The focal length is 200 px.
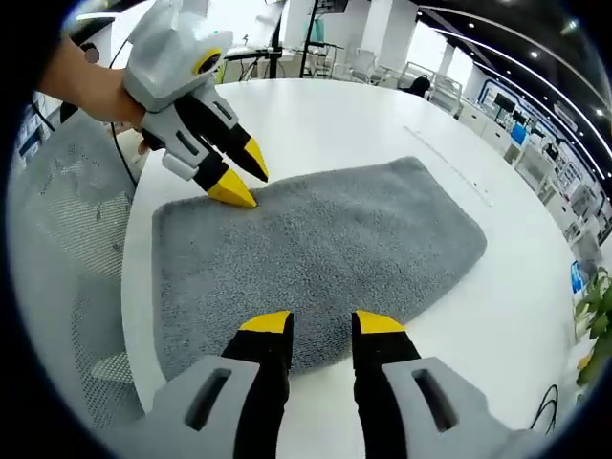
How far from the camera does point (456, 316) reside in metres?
0.15

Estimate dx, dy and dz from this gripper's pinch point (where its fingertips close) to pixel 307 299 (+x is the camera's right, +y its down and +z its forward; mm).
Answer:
(-18, -2, 4)

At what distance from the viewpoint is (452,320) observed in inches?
5.86

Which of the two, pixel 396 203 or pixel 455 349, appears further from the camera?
pixel 396 203

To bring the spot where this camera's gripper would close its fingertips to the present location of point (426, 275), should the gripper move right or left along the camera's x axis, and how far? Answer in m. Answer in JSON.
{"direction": "right", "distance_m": 0.092}

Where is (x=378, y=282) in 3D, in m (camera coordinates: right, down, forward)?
(0.047, 0.046, 0.144)

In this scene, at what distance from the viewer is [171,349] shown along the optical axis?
88 mm

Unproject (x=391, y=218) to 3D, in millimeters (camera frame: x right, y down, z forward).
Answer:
(80, -4, 206)

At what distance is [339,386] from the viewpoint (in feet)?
0.36

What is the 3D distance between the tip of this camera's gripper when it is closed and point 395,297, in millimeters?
50

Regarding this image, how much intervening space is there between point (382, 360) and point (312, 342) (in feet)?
0.23

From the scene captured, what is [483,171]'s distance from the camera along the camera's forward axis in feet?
1.29

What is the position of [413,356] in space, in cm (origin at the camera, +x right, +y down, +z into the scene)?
(3.7, 5.2, 5.9)

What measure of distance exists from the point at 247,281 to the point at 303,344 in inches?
2.39

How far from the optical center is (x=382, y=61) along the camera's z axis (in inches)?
120.25

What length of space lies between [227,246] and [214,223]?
0.03m

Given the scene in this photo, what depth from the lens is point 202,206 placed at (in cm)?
18.2

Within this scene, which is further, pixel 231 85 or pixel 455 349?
pixel 231 85

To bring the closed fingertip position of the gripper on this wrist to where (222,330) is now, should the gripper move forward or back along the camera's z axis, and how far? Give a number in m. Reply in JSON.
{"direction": "back", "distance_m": 0.020}

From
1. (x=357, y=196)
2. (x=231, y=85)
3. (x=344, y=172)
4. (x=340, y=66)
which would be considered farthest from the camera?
(x=340, y=66)

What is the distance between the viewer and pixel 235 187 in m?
0.17

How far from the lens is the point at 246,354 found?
63mm

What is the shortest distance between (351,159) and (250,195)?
16.9cm

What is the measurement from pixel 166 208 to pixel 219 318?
0.13 metres

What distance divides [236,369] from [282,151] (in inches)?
10.88

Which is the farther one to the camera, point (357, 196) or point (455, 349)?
point (357, 196)

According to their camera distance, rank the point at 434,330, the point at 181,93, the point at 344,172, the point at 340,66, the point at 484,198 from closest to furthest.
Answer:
the point at 181,93, the point at 434,330, the point at 344,172, the point at 484,198, the point at 340,66
